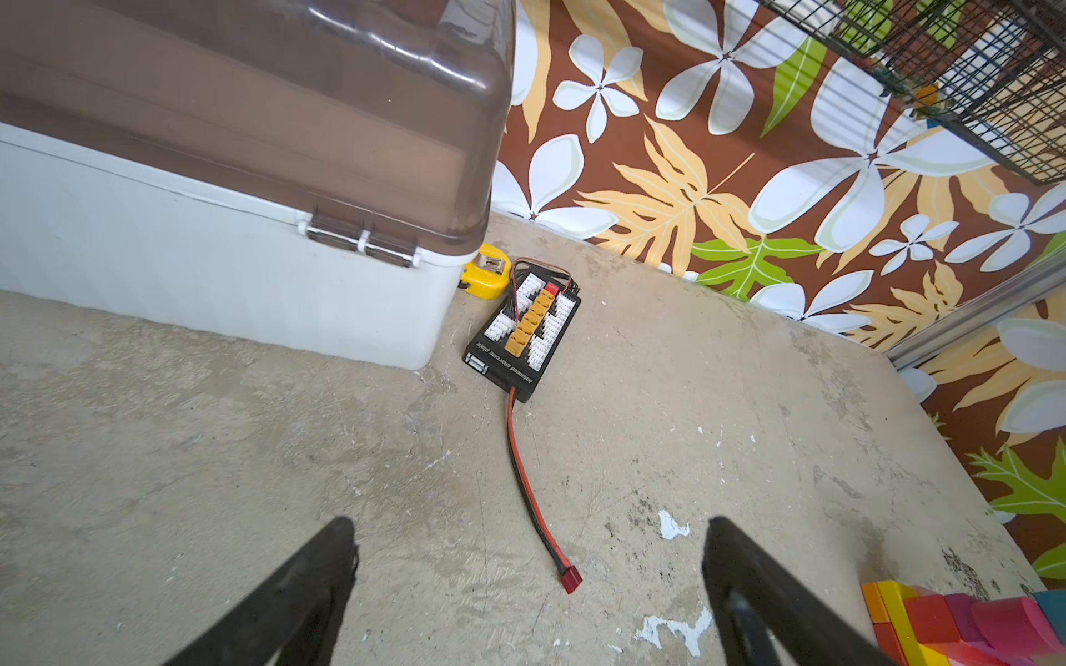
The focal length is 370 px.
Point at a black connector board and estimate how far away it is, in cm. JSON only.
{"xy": [512, 366], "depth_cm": 32.3}
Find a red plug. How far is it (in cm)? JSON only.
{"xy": [572, 579], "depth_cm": 25.2}
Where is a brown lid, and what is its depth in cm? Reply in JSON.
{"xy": [338, 107], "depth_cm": 15.2}
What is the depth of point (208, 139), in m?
0.159
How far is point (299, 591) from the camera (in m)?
0.072
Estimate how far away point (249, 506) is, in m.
0.217
